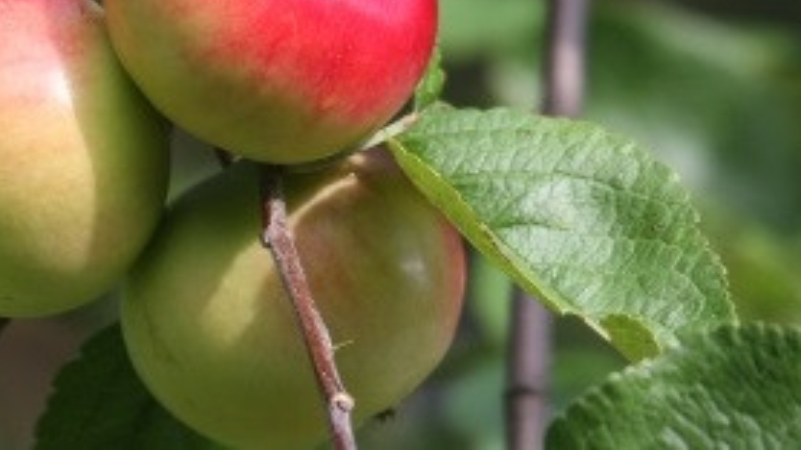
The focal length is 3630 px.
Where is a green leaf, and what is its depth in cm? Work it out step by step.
Location: (571, 220)
Opposite edges: (416, 122), (733, 318)
Apparent span = √((733 − 416)² + (318 − 122)²) = 373 px
True span ≈ 6.7 cm
Distance from the camera = focal length × true span ÷ apparent span = 3630 × 6.7 ÷ 373 = 65.2 cm
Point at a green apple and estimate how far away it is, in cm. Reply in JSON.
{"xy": [7, 145], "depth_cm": 63.3}
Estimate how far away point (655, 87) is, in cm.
109.6
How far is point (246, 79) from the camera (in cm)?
62.6
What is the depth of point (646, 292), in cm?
64.6
